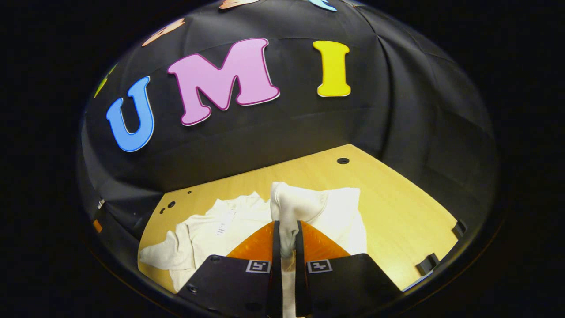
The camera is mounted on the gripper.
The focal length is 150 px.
Query: What's the depth to the small tag at 222,229, in mm? Answer in JSON.
Result: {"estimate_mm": 364}
Query: Can you tell how far the point at 329,187 is from the camera, in mm? Answer in JSON.
Result: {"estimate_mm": 451}
Query: What's the straight distance from the small tag at 222,229 over to the point at 348,211, in mm? Answer in JSON.
Result: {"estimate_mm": 373}
Query: Which is farther out, the point at 225,194 or the point at 375,244? Answer in JSON.
Result: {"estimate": "point at 225,194"}
Query: I want to know how far the point at 182,142 is from the camera. Answer in mm. Answer in JSON.
Result: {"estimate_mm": 474}
Query: So how far away from us is the point at 240,215 in this picture, in mm? Answer in JSON.
Result: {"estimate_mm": 407}
Query: Which is at less depth: the point at 388,130 or the point at 348,211? Answer in JSON.
Result: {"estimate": "point at 348,211"}
